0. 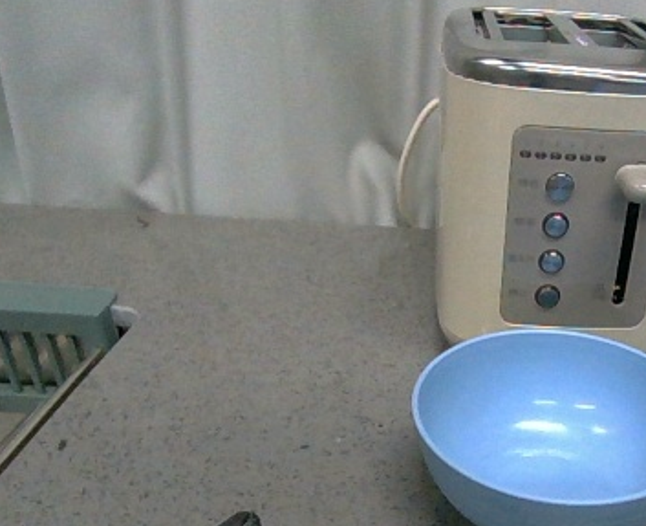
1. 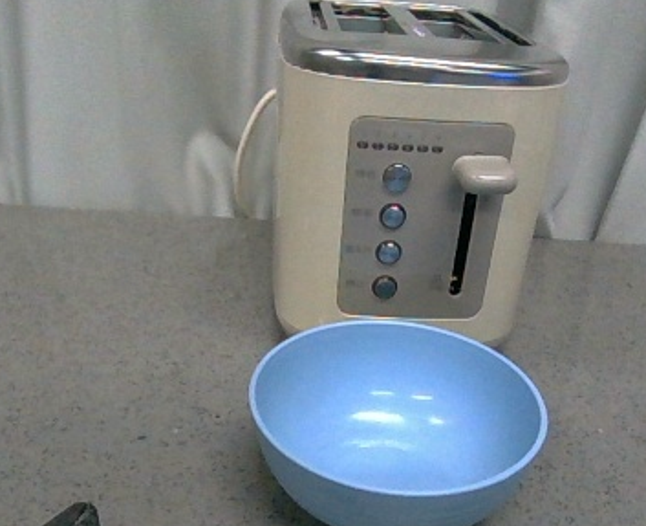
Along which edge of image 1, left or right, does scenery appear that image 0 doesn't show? right
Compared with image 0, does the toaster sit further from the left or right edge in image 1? right
